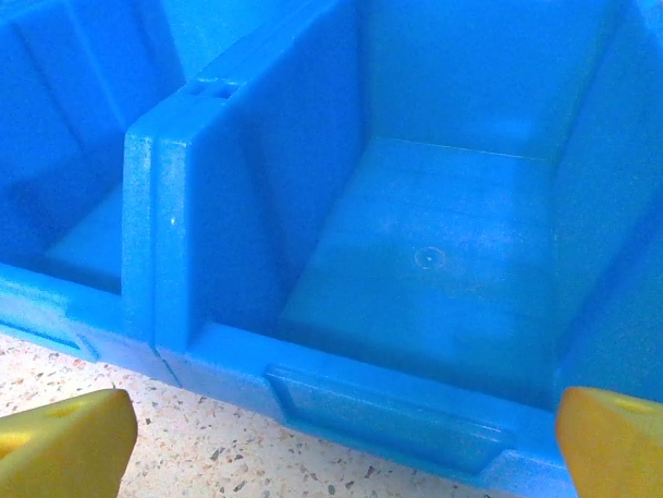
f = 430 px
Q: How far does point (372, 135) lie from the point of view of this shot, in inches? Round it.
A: around 12 inches
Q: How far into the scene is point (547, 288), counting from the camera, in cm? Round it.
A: around 21 centimeters
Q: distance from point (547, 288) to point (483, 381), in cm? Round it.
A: around 6 centimeters
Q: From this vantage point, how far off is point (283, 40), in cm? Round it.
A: around 17 centimeters
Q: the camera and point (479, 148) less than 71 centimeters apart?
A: yep
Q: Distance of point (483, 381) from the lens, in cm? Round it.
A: around 18 centimeters
